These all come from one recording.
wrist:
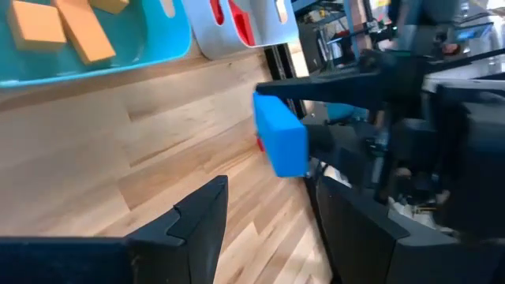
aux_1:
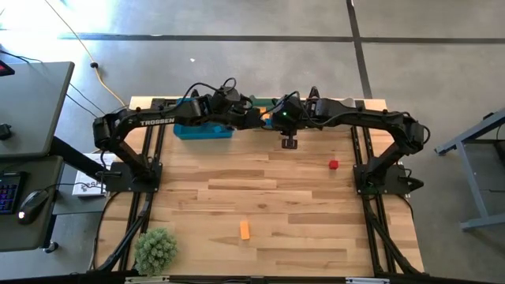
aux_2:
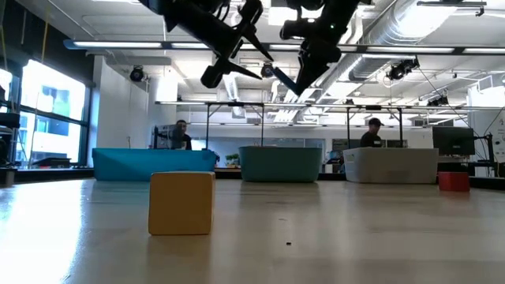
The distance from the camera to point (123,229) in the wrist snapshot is 0.275 metres.
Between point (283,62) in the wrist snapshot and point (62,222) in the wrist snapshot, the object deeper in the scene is point (283,62) in the wrist snapshot.
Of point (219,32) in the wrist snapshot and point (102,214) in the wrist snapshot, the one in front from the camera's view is point (102,214) in the wrist snapshot.
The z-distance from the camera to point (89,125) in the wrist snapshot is 0.261 metres.
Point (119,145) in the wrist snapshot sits 0.282 metres from the camera.
